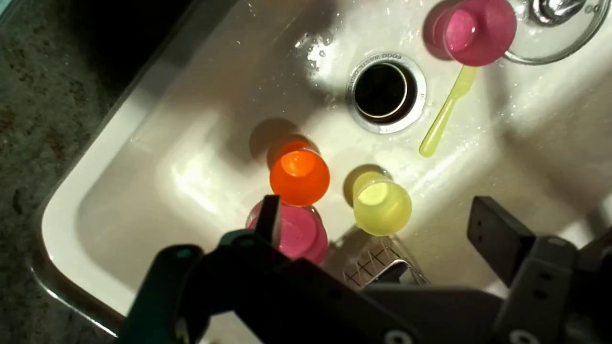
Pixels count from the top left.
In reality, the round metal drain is 4.4 inches wide.
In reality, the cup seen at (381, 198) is 3.2 inches wide.
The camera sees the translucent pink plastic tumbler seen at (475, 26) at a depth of 18.0 inches.
